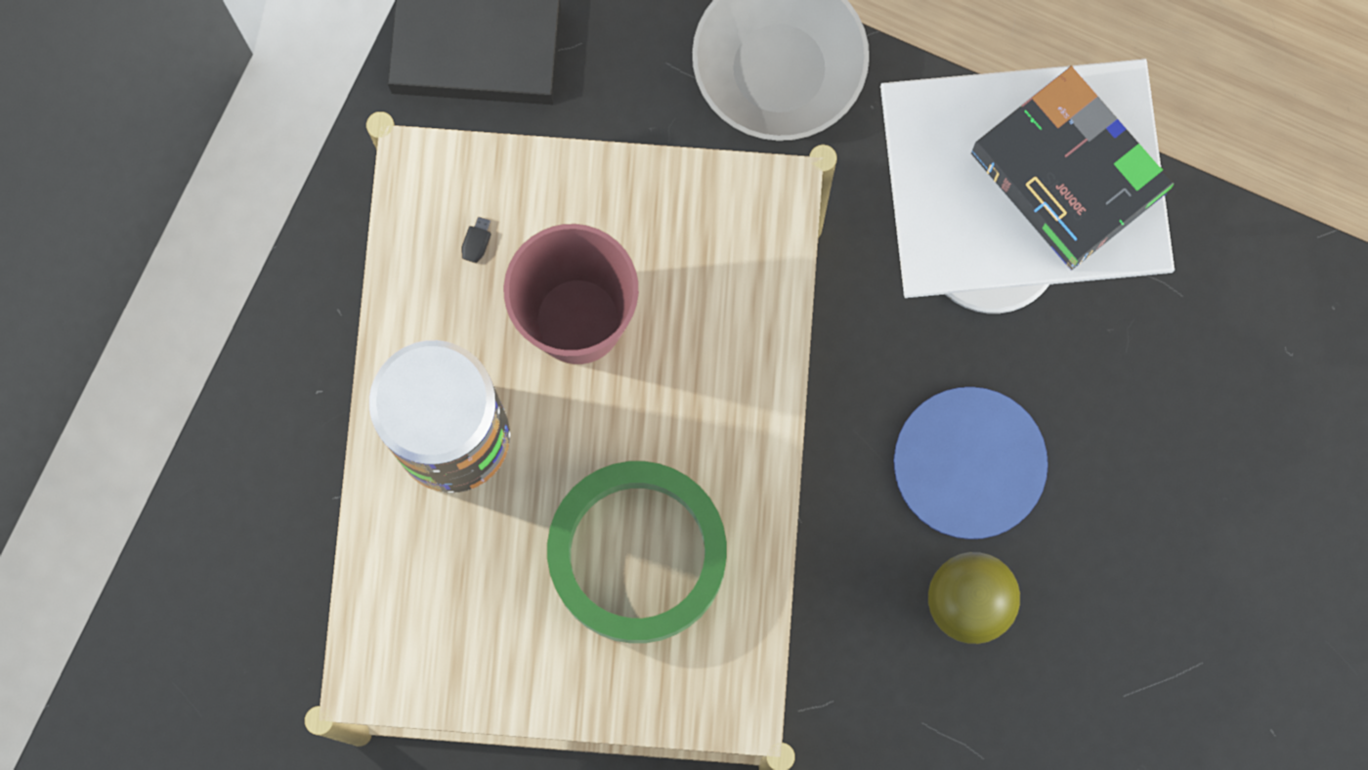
<question>what is distance of the ball located at (973,598) to the camera
Round it.</question>
<answer>156 centimeters</answer>
<question>What depth would a depth sensor at the camera report for the bowl located at (781,64)? Round it.</question>
<answer>168 centimeters</answer>
<question>Which is further into the scene, the spot at pixel (1010,66) or the box located at (1071,167)?</question>
<answer>the spot at pixel (1010,66)</answer>
<question>Find the depth of the spot at pixel (526,300). Round it.</question>
<answer>144 centimeters</answer>
<question>What distance separates the coaster located at (970,463) from the camera? Round it.</question>
<answer>163 centimeters</answer>
<question>What margin of depth does the spot at pixel (339,72) have over the spot at pixel (420,70)? Round it.</question>
<answer>98 centimeters</answer>
